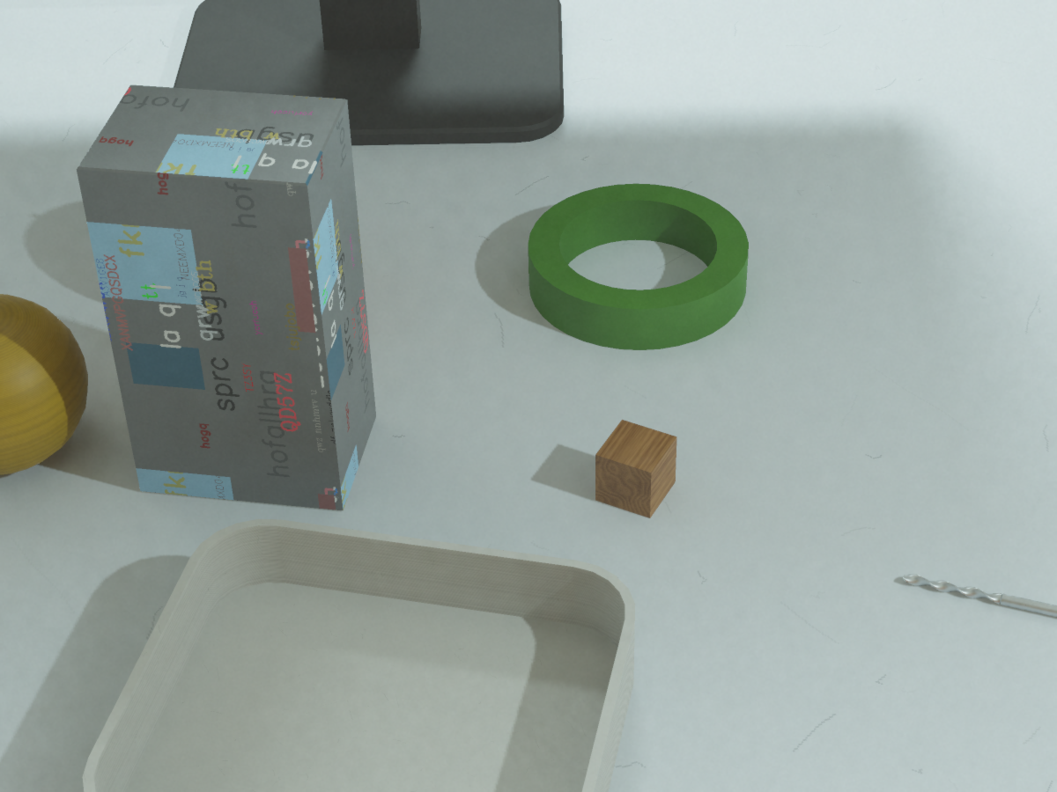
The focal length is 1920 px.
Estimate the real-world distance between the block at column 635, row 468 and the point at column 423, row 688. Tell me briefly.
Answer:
Approximately 13.3 centimetres.
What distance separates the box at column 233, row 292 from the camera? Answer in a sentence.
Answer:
The box at column 233, row 292 sits about 75.0 centimetres away.
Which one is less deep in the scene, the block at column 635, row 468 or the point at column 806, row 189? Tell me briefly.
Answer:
The block at column 635, row 468, I think.
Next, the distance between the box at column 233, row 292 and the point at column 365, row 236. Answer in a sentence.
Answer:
It's about 23.3 centimetres.
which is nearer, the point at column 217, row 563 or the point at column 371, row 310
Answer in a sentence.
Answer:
The point at column 217, row 563 is in front.
